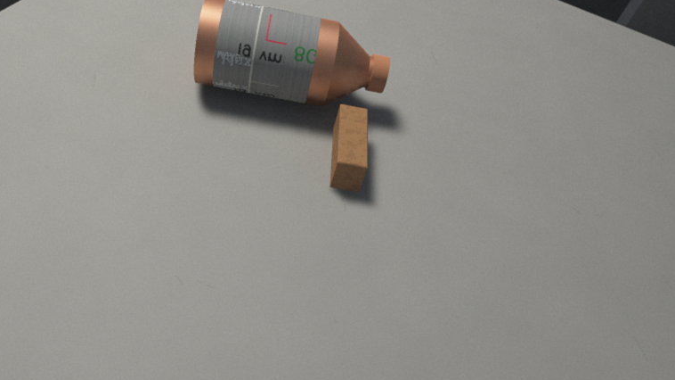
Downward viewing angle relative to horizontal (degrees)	46
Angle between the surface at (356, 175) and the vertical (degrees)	0
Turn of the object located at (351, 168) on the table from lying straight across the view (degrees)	88
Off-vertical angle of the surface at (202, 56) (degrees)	14
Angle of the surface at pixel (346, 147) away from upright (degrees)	90
